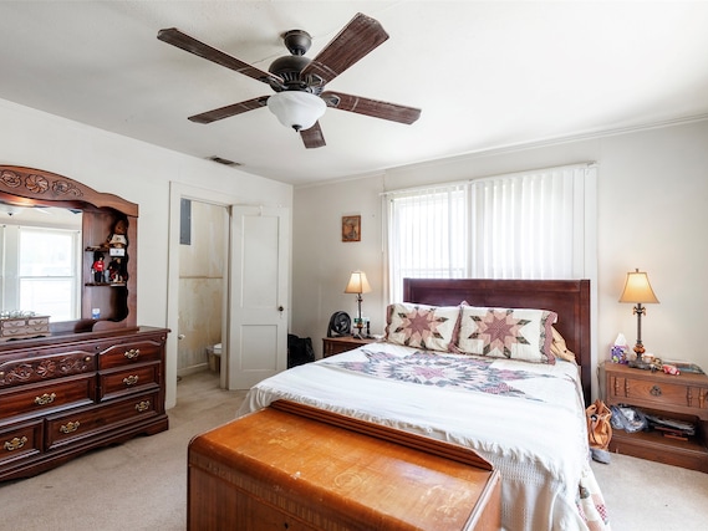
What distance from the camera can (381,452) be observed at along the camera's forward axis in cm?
131

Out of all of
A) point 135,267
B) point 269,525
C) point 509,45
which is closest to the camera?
point 269,525

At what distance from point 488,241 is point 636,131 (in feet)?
4.64

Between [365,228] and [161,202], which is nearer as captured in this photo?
[161,202]

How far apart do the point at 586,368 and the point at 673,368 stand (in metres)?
0.54

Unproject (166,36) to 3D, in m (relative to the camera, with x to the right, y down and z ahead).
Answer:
(-0.71, -0.86, 1.32)

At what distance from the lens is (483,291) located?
340cm

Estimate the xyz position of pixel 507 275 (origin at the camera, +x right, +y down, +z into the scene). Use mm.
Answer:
(1433, 93, 3382)

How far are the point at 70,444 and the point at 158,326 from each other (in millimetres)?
1174

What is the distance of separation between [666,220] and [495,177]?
1333mm

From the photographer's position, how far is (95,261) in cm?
291

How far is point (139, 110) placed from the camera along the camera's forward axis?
2.62 m

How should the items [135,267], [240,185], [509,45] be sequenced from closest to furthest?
[509,45]
[135,267]
[240,185]

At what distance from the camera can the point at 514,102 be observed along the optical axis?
2527 millimetres

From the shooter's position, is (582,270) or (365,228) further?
(365,228)

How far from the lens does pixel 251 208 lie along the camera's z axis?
13.7 feet

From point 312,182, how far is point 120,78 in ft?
8.87

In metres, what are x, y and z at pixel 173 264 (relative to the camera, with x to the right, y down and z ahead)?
(-1.79, -0.01, 3.49)

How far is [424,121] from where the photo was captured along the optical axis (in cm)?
284

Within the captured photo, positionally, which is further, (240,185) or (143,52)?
(240,185)

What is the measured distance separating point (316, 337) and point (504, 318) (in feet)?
8.29

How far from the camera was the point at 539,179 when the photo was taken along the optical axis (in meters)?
3.27

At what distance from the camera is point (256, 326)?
417 cm
